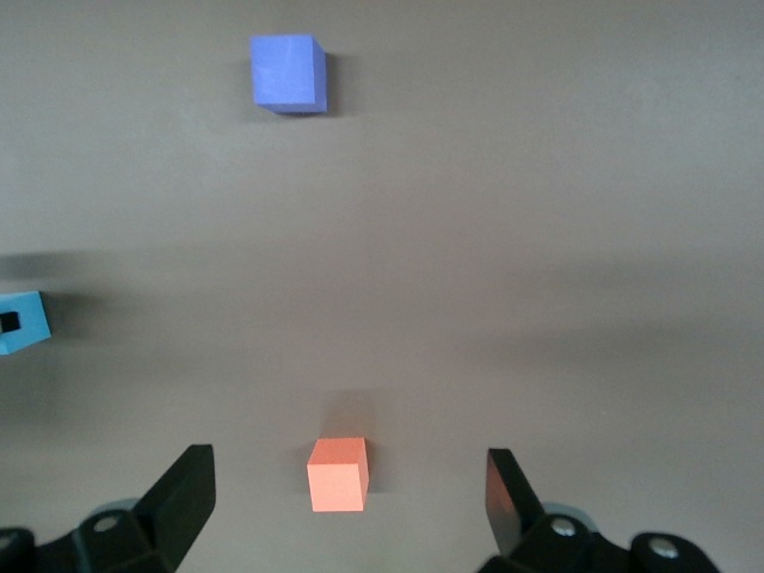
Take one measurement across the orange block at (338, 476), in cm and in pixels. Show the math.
Real span ≈ 8.3 cm
Edge pixels: (338, 437), (338, 511)
Span in the image = 511 − 437 = 74 px
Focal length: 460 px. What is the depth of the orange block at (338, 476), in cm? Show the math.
Depth = focal length × real span ÷ span in the image = 460 × 8.3 ÷ 74 = 51.6 cm
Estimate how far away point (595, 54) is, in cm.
46.1
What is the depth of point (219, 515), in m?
0.614
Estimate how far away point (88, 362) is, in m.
0.575
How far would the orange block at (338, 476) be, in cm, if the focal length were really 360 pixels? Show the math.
Depth = focal length × real span ÷ span in the image = 360 × 8.3 ÷ 74 = 40.4 cm
